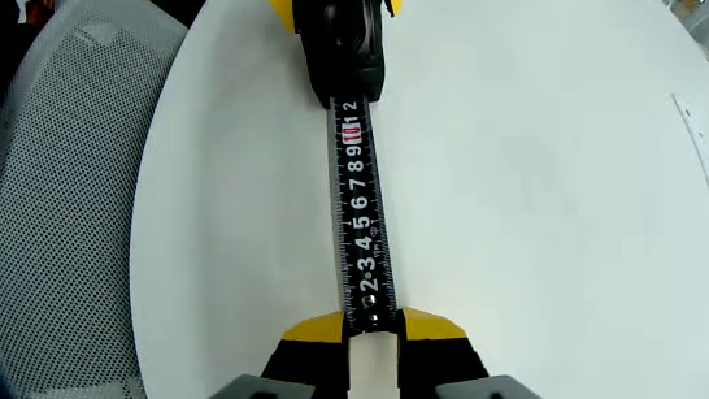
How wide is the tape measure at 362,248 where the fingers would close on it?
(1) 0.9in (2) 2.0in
(1)

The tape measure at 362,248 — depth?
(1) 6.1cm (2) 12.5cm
(2)

